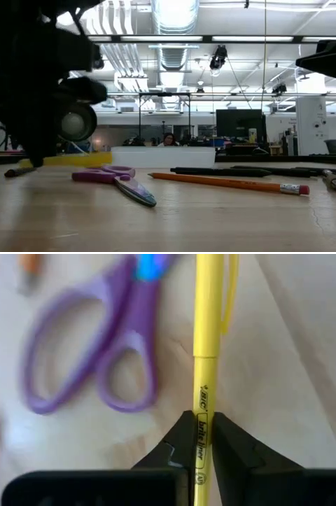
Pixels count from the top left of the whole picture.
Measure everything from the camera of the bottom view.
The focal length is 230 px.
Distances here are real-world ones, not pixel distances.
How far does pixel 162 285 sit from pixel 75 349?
0.065m

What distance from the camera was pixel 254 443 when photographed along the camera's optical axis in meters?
0.071

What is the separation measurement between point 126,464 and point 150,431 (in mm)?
28

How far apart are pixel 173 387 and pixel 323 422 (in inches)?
3.52

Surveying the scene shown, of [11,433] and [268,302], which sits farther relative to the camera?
[11,433]

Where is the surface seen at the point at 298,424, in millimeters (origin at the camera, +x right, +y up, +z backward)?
(76, -26, -127)

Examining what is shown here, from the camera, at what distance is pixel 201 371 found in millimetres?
98

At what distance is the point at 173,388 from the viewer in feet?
0.445

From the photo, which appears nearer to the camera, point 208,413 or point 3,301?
point 208,413

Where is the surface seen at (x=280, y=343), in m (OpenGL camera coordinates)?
(0.063, 0.020, -0.122)

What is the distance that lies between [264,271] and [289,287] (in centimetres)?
1.6

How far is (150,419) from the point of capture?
0.141 metres

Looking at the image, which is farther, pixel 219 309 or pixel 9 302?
pixel 9 302

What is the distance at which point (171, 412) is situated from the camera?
0.453 ft

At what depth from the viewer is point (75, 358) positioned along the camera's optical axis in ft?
0.469

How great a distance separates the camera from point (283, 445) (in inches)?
5.11

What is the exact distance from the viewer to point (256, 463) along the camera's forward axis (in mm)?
59

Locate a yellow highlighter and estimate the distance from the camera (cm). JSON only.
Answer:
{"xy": [207, 324], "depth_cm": 9.4}
